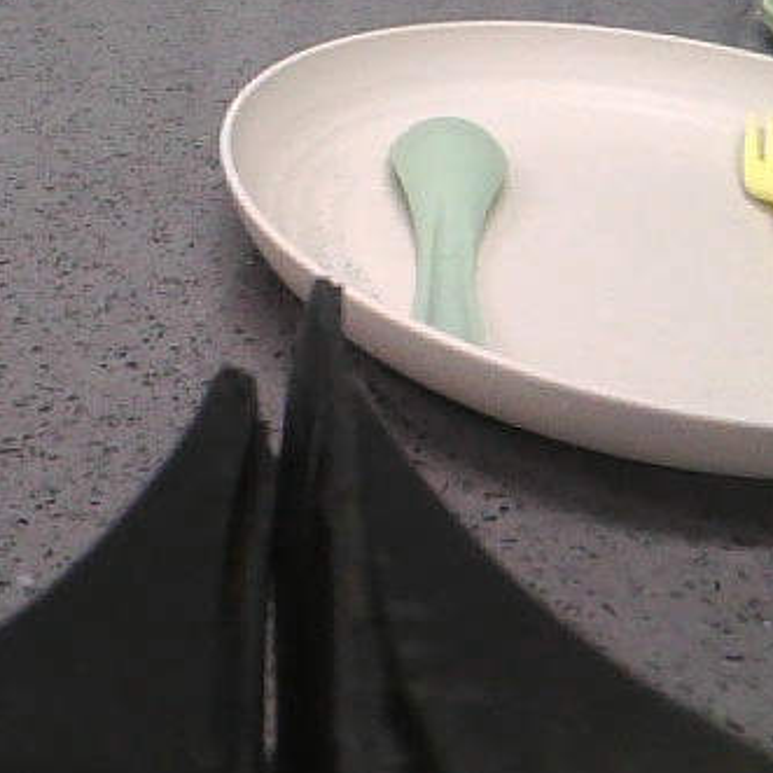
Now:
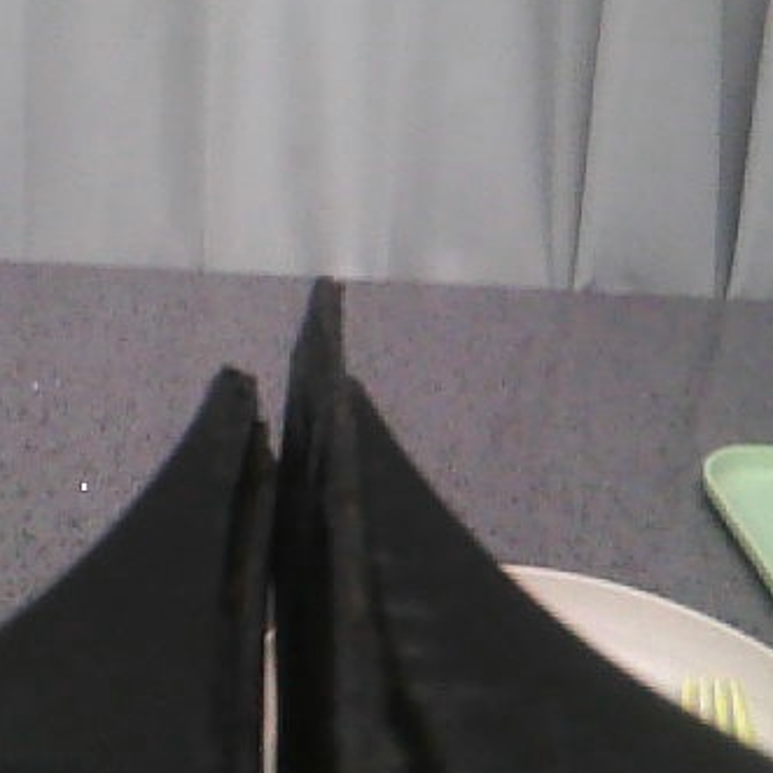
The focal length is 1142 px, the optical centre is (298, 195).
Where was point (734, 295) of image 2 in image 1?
out of view
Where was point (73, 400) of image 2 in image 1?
out of view
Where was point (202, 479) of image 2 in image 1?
on the gripper
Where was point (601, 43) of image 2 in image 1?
out of view
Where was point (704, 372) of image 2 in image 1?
out of view
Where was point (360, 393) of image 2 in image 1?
on the gripper
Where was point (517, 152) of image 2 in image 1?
out of view
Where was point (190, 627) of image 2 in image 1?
on the gripper
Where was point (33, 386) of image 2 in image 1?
out of view
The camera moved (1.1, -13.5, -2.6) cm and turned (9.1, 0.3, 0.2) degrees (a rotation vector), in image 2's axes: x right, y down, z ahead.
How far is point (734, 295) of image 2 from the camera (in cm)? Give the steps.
Same point in image 1: out of view, so can't triangulate
Estimated depth ≈ 81.3 cm
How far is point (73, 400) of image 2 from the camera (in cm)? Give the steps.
Same point in image 1: out of view, so can't triangulate
Estimated depth ≈ 60.8 cm
